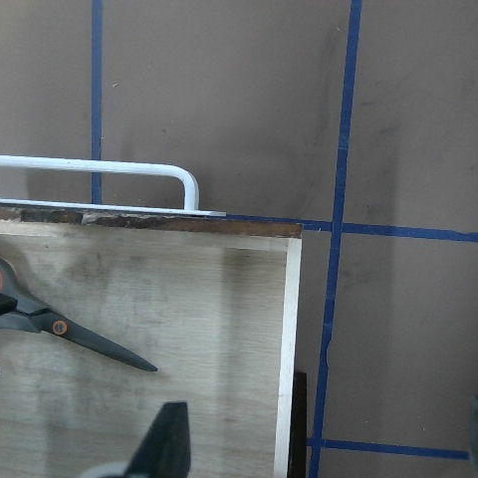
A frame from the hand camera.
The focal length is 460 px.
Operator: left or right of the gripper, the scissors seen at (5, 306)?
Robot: Left
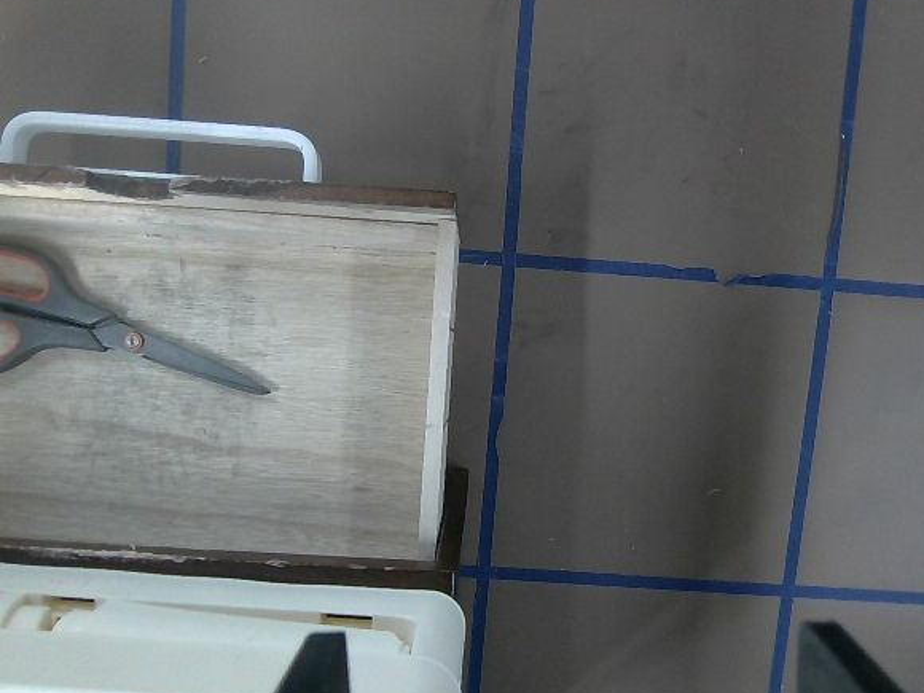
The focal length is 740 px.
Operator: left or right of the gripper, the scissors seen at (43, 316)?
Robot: Left
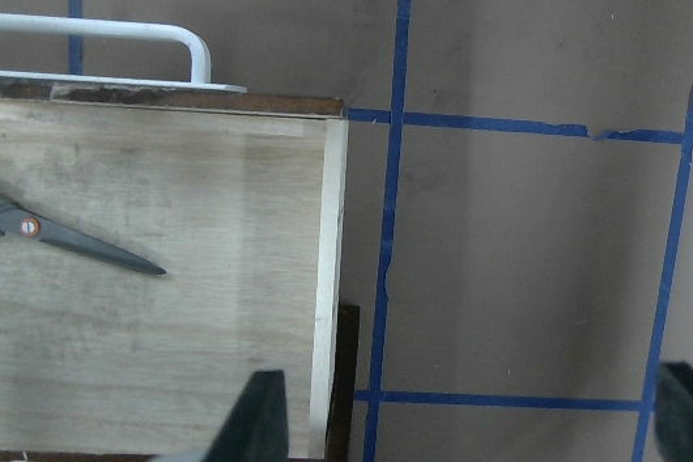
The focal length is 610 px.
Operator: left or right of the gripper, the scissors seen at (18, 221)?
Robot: Left
